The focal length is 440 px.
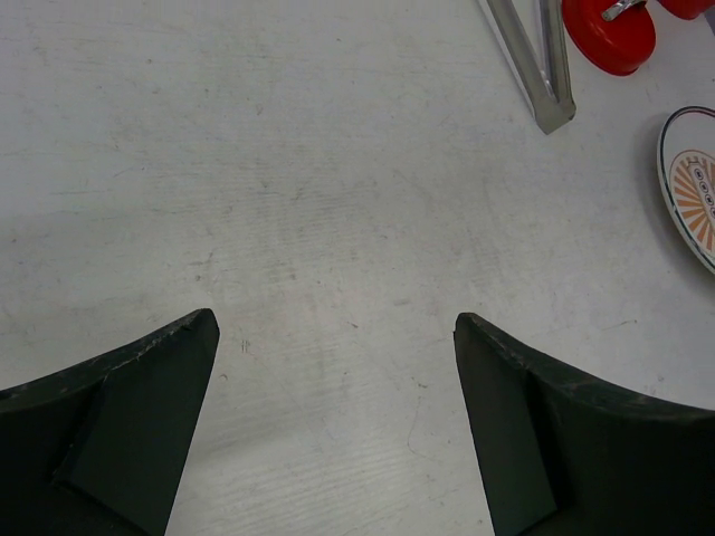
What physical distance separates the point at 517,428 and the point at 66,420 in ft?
0.28

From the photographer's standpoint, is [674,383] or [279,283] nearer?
[279,283]

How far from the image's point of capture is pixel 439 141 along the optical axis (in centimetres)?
33.3

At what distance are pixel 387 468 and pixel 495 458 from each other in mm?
159

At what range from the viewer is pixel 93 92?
24.7 centimetres

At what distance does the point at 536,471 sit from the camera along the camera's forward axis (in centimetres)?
8.3

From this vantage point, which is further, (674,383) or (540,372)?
(674,383)

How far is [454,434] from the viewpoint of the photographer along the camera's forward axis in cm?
27.2

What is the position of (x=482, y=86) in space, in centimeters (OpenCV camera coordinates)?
(11.2, -15.6, 36.7)

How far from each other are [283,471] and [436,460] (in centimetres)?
9.4

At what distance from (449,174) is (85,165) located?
0.778 ft

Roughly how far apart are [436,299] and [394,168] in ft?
0.32

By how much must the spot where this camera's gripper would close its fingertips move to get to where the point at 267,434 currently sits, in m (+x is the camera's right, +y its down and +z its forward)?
(-0.038, 0.070, 0.083)

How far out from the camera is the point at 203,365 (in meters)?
0.14

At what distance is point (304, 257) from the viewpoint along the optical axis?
0.27 metres

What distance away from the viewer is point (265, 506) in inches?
8.78

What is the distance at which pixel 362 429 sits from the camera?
25.2 centimetres

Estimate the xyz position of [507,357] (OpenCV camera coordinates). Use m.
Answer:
(0.036, 0.019, 0.099)

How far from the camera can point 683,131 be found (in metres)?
0.44

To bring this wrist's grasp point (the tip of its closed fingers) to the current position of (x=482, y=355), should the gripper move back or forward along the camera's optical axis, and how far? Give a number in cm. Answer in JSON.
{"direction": "back", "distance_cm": 3.1}

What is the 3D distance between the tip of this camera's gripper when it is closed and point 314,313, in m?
0.11

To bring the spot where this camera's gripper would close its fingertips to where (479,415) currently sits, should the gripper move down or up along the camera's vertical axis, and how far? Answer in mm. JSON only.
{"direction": "down", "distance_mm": 23}

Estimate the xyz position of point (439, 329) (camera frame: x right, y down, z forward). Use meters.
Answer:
(0.059, 0.038, 0.288)

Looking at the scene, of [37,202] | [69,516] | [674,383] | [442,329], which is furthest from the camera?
[674,383]

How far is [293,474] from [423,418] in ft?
0.28

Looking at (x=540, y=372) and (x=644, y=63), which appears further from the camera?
(x=644, y=63)

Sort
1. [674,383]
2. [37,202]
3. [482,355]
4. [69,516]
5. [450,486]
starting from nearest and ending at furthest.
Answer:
[69,516]
[482,355]
[37,202]
[450,486]
[674,383]
